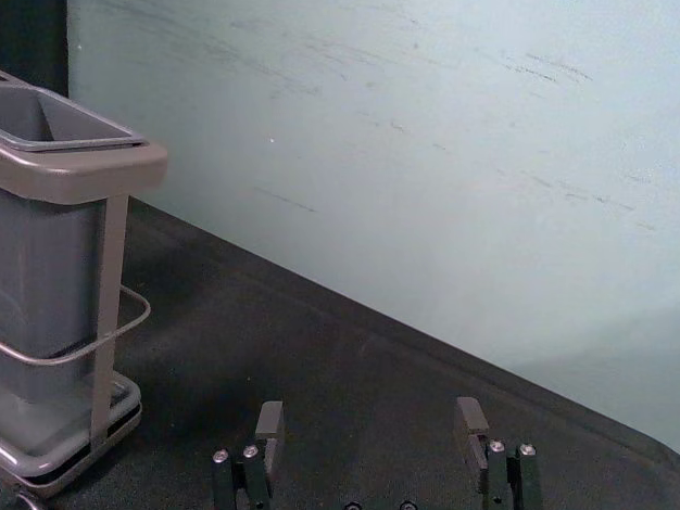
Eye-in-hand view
(1) If I drew a straight line from point [228, 415] to point [599, 487], how long would it be in centimeters? Format: JSON
Solution: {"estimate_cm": 27.4}
(2) For this image, determine the depth of point [110, 18]. [centimeters] Format: JSON
Solution: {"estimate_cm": 73.1}
(3) Point [269, 90] or point [467, 12]: which one is nearer the camera? Format: JSON
Solution: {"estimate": "point [467, 12]"}
(4) Tell me: point [238, 62] or point [35, 463], which is nearer the camera? Format: JSON
Solution: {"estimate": "point [35, 463]"}
